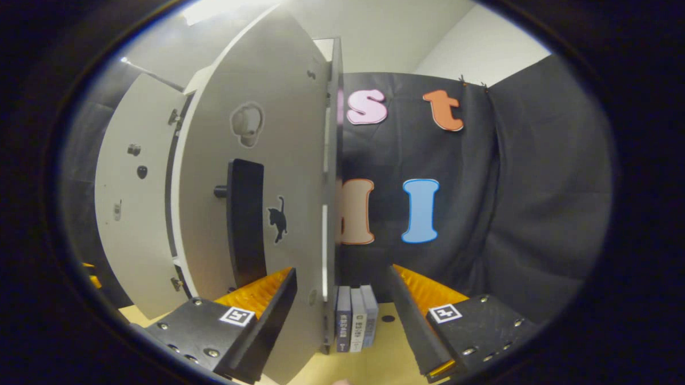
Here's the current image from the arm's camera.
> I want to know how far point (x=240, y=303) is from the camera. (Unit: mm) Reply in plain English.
Relative to the camera, point (x=240, y=303) sits at a depth of 77 mm.
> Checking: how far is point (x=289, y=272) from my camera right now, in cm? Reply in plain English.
The z-distance from the camera to point (x=289, y=272) is 13.5 cm.
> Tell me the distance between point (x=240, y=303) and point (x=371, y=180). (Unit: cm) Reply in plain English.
The distance separating point (x=240, y=303) and point (x=371, y=180) is roughly 71.1 cm.
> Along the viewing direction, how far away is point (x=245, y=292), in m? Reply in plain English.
Relative to the camera, point (x=245, y=292) sits at a depth of 0.092 m.
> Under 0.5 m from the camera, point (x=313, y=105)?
Yes
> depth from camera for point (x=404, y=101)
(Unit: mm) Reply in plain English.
Looking through the camera, point (x=404, y=101) is about 747 mm away.
